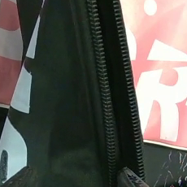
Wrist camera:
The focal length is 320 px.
Question: Tell me how far into the scene the zipper located at (110,150) sits, measured from the camera.
Answer: The camera is 14 cm from the zipper located at (110,150).

Question: How far back from the lens is pixel (116,72)?
Answer: Close to 15 cm.

Question: From this vantage point, how far off is pixel (50,127)?
Answer: The depth is 17 cm.

Question: In the actual world, pixel (116,72) is how far from the zipper located at (110,150)?
Answer: Roughly 4 cm.

Question: If I drew a straight line from pixel (110,88) to pixel (38,141), how long would it be?
Answer: roughly 6 cm

Question: What is the distance between the camera and pixel (34,180)?
Answer: The depth is 14 cm.

